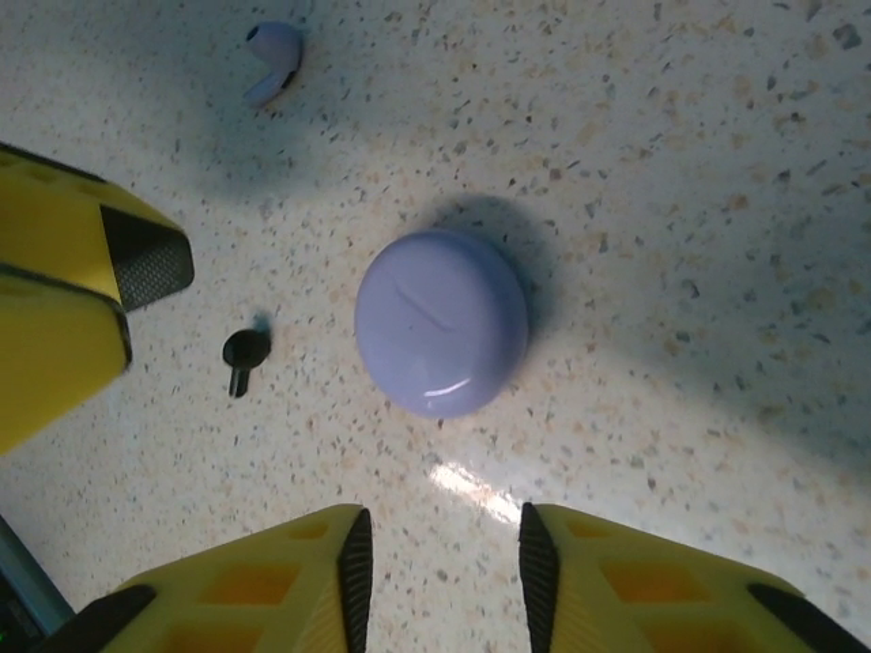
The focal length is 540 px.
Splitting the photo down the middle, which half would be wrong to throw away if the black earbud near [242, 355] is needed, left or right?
left

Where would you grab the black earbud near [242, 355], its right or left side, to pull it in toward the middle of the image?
right

